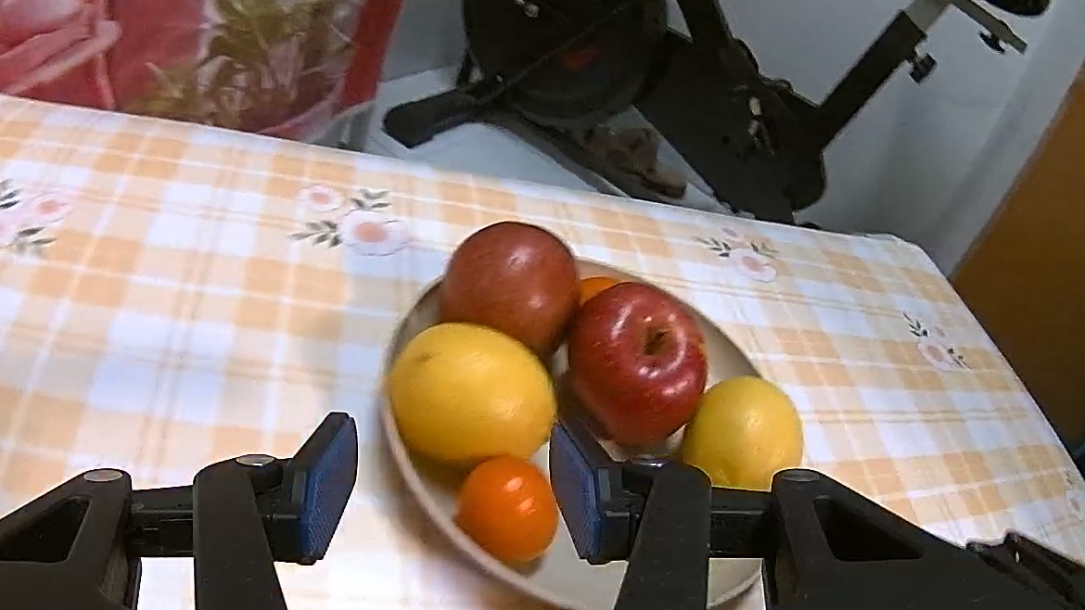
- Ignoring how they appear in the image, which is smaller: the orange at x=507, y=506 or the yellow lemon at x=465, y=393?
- the orange
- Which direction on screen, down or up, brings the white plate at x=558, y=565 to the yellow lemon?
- up
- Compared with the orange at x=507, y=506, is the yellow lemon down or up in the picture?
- up
